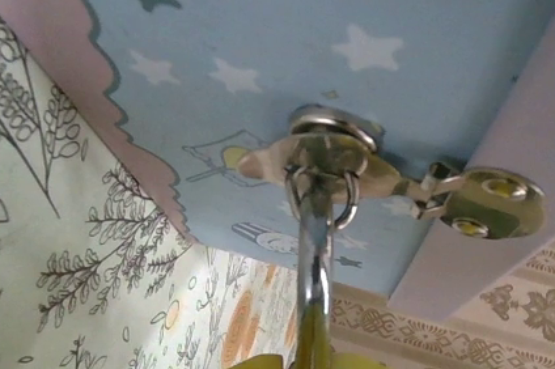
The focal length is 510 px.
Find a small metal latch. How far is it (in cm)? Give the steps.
Pixel: (487, 203)
Opposite edges: (273, 144), (543, 203)
Apparent size = √((543 - 273)² + (203 - 144)²) = 276 px
Actual size ≈ 3.6 cm
Depth = focal length × actual size / apparent size = 510 × 3.6 / 276 = 6.7 cm
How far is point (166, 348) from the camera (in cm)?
15.4
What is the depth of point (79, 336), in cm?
10.1
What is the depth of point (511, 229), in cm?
7.3
